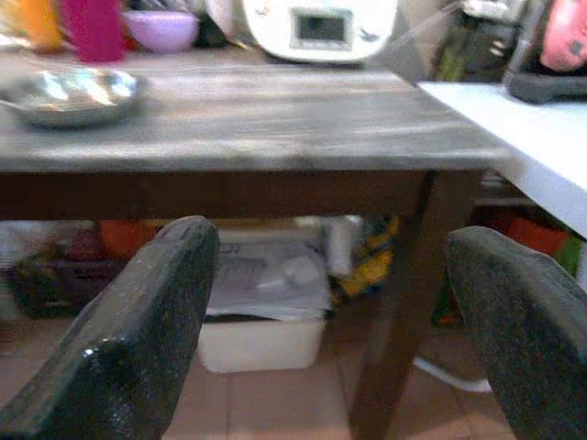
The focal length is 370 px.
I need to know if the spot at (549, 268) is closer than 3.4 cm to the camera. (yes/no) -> no
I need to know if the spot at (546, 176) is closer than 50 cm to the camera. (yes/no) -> yes
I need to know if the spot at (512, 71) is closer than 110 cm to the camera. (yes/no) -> yes
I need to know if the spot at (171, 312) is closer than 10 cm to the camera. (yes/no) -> yes
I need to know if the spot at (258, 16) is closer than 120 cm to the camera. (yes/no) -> yes
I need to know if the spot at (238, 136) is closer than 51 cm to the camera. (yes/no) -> yes
